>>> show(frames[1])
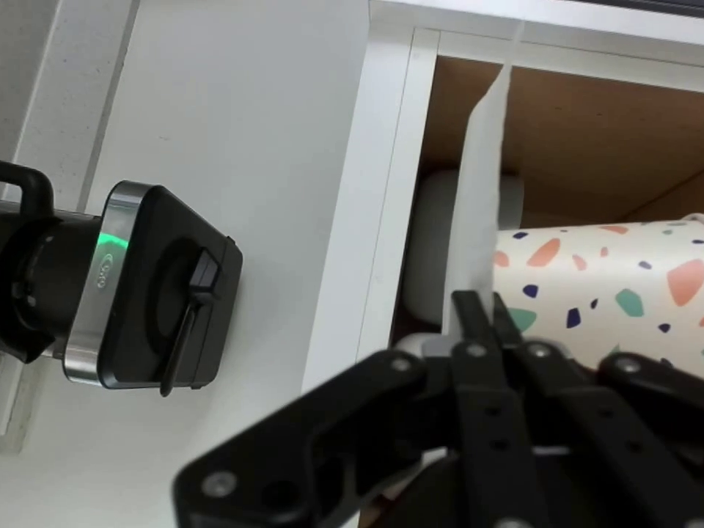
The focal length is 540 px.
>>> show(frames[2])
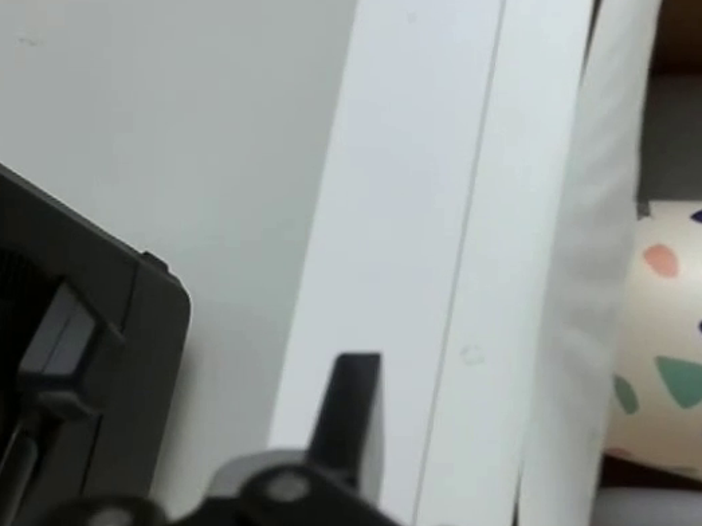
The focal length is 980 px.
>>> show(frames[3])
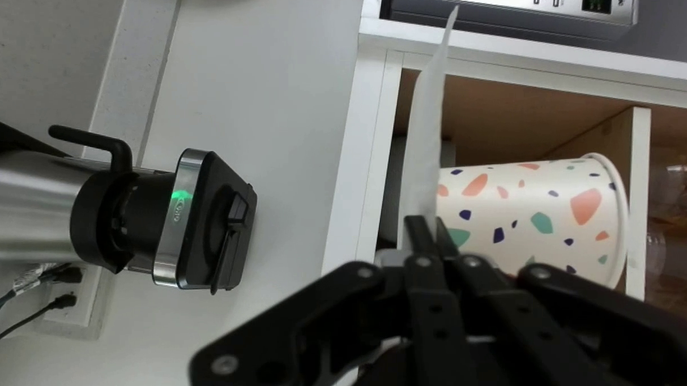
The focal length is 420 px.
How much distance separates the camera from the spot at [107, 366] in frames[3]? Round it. Around 29 inches
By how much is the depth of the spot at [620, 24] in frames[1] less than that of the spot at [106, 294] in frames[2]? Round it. 5 inches
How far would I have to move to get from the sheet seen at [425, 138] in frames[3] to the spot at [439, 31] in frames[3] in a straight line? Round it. Around 11 inches
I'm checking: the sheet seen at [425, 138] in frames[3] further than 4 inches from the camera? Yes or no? Yes
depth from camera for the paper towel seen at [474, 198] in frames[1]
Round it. Around 7 inches
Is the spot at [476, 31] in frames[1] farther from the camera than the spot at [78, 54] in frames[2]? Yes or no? No
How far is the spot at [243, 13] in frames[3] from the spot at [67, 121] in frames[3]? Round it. Around 15 inches
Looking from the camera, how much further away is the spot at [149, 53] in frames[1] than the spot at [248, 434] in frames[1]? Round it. Around 27 inches
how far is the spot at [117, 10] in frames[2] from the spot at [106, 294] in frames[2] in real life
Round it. Around 10 inches
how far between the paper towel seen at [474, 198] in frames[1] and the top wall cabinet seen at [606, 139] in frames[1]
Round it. Around 13 inches
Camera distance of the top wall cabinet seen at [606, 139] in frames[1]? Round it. Around 17 inches
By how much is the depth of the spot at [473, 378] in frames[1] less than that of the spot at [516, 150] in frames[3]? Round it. 20 inches
